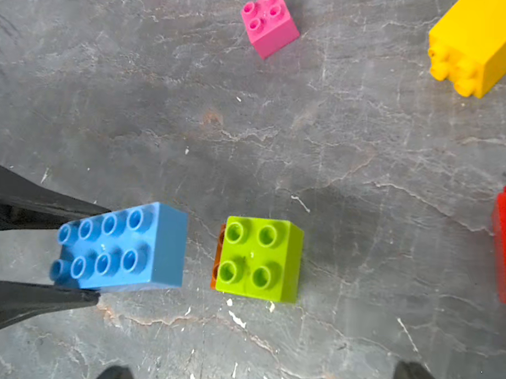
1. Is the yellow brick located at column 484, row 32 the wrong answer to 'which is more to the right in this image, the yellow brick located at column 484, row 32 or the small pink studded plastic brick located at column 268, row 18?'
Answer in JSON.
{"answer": "no"}
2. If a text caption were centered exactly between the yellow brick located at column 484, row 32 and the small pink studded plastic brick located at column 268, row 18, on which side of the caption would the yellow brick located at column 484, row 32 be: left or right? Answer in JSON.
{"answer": "right"}
